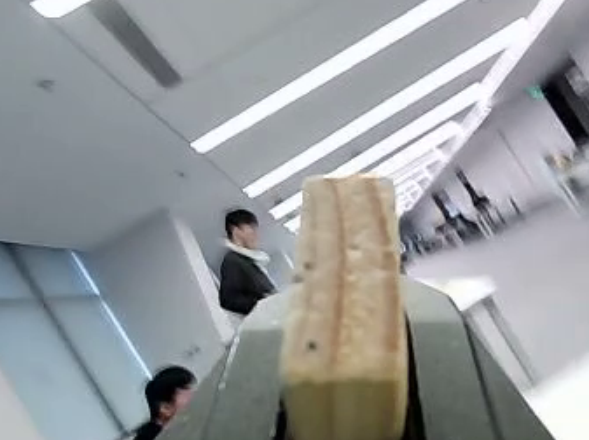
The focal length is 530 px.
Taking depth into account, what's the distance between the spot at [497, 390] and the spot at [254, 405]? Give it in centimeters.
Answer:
3.0
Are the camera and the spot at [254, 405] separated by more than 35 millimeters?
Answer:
yes
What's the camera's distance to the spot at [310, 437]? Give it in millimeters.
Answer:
62
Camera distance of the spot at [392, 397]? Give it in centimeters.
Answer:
5.8
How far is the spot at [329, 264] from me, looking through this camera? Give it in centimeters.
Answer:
7.3
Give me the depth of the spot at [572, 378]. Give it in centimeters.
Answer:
77.2
